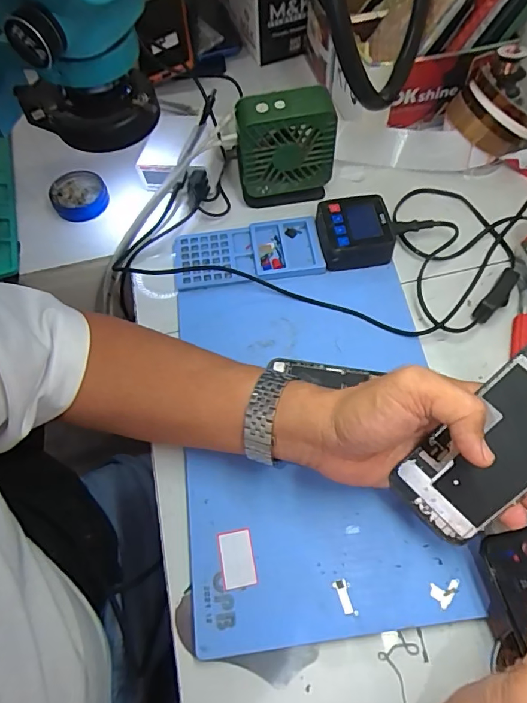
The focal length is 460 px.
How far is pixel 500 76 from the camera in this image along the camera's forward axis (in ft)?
1.498

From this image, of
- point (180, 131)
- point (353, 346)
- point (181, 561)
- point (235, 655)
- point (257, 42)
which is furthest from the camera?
point (257, 42)

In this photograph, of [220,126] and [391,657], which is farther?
[220,126]

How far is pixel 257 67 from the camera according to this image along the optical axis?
2.155 feet

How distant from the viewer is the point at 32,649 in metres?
0.304

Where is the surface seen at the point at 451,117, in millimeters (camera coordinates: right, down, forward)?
(208, -258, 503)

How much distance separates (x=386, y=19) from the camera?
51.5cm

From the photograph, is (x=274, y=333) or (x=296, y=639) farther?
(x=274, y=333)

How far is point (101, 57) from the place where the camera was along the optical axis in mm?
345

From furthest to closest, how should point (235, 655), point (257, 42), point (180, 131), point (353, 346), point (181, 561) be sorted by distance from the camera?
point (257, 42) > point (180, 131) > point (353, 346) > point (181, 561) > point (235, 655)

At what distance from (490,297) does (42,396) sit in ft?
1.272

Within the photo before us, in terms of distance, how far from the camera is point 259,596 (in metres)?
0.329

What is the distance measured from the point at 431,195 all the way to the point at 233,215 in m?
0.222

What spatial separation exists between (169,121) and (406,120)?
0.286m

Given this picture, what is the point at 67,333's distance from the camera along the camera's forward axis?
35.1cm

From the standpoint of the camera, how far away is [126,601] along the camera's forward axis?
1.431 ft

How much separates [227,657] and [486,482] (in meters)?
0.211

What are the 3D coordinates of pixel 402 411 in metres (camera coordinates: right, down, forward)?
(0.078, 0.033, 0.256)

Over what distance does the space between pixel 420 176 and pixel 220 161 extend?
0.234 metres

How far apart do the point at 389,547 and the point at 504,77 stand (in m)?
0.459

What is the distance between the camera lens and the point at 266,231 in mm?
483

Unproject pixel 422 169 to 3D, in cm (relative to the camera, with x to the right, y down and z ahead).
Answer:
(18.3, -20.9, 52.4)

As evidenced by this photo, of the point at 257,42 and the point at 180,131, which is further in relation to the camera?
the point at 257,42
